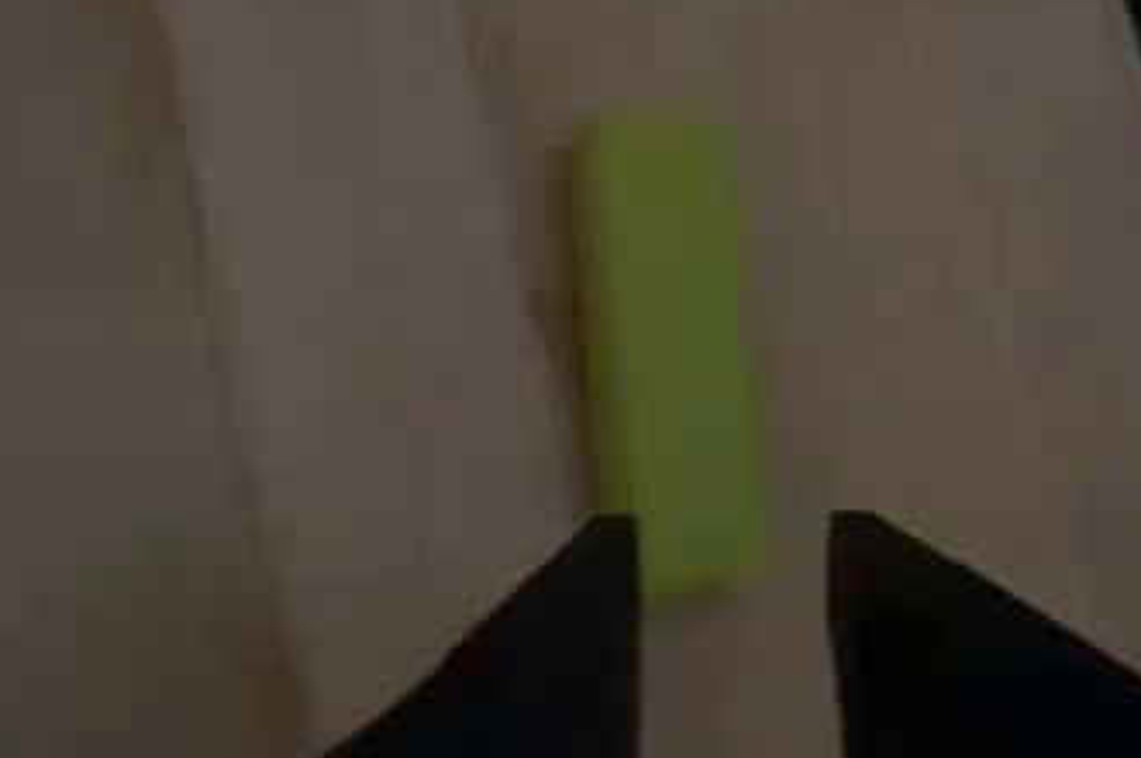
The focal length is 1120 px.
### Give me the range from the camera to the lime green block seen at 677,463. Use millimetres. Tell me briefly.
Along the camera's viewing axis, the lime green block seen at 677,463 is 176 mm out.

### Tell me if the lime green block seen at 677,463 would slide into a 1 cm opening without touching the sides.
no

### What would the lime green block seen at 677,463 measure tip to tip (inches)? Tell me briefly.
The estimate for the length of the lime green block seen at 677,463 is 3.1 in.

